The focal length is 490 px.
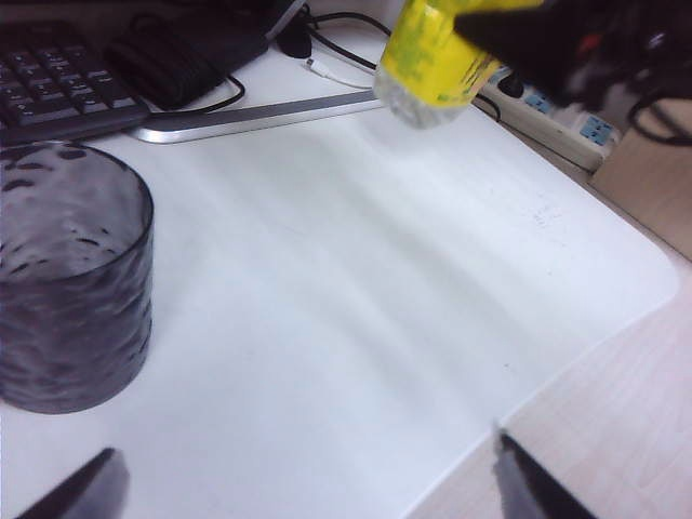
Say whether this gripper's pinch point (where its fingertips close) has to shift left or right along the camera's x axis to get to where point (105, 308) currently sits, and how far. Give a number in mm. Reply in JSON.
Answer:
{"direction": "left", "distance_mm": 85}

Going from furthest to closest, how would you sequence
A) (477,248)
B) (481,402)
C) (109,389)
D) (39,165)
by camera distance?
(477,248) > (481,402) > (109,389) > (39,165)

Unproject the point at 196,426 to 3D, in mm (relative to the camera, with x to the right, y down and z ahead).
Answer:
(-77, 80, 239)

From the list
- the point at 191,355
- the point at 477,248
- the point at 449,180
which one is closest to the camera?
the point at 191,355

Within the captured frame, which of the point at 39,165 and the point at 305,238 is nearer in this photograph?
the point at 39,165

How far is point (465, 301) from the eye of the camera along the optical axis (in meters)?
0.347

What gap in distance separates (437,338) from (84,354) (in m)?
0.201

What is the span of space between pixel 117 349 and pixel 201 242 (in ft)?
0.374

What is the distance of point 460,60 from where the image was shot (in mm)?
287

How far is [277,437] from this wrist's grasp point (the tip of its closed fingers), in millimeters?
162

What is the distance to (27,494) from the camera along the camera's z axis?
20.1 centimetres

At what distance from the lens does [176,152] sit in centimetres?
36.4

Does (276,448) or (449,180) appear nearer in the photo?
(276,448)

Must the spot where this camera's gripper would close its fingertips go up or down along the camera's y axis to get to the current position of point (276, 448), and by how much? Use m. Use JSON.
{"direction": "down", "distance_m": 0.054}

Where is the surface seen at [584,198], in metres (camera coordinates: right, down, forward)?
(0.227, -0.062, 0.490)

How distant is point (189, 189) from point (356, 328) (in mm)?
153

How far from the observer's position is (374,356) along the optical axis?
29.5 centimetres

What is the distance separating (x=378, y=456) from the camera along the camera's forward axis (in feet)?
0.836

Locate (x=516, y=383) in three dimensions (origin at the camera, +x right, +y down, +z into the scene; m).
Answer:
(0.102, 0.078, 0.313)

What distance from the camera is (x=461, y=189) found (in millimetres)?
439

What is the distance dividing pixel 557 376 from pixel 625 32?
0.680ft

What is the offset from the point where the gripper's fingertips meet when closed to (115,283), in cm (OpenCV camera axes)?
(-7.8, -2.9, 8.5)

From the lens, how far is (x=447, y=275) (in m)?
0.360

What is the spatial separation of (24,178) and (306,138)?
0.813 ft

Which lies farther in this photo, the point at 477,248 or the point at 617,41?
the point at 477,248

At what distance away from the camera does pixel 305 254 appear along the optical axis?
0.333 m

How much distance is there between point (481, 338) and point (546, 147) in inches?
16.70
